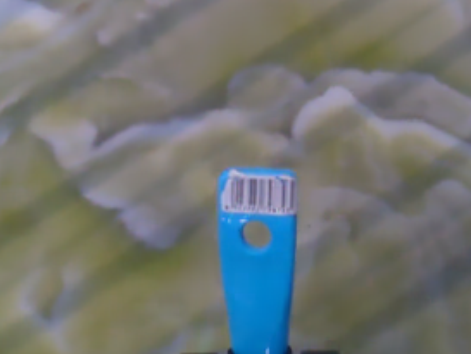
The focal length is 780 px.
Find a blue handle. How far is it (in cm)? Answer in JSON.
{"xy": [256, 189], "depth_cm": 16.1}
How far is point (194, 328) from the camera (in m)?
0.335
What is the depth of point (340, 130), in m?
0.339
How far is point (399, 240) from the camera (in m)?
0.337
